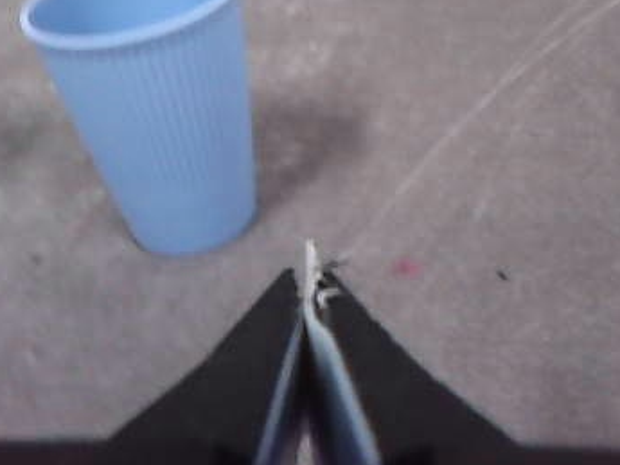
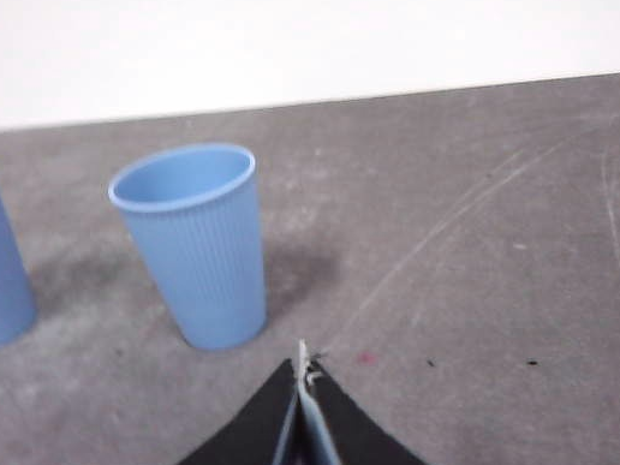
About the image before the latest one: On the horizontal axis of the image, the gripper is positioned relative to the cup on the right.
